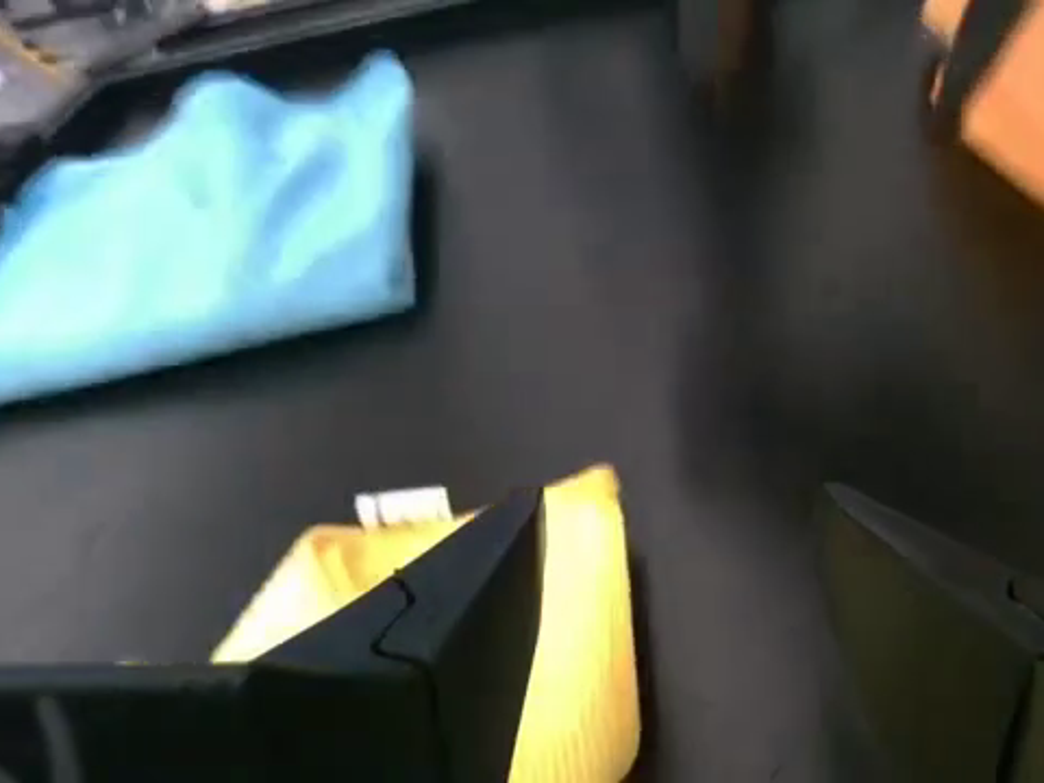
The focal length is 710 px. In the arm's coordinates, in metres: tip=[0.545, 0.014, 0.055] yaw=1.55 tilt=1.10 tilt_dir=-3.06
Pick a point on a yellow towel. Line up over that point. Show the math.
Yellow towel: pixel (581, 725)
Spot straight below the gripper: (718, 657)
Error right in the image ≈ -0.026 m
Error up in the image ≈ -0.018 m
Image right, in the arm's axes = (cos(yaw), sin(yaw)) = (cos(1.55), sin(1.55)) = (0.021, 1.000)
Image up, in the arm's axes = (-sin(yaw), cos(yaw)) = (-1.000, 0.021)
Move = error right × image right + error up × image up = -0.026 × (0.021, 1.000) + (-0.018) × (-1.000, 0.021) = (0.017, -0.026) m
New position = tip + move = (0.545, 0.014) + (0.017, -0.026) = (0.562, -0.012) m
Distance to move = √(0.017² + (-0.026)²) = 0.031 m
Lined up already (within 0.02 m)? 0.031 ≥ 0.02, so no
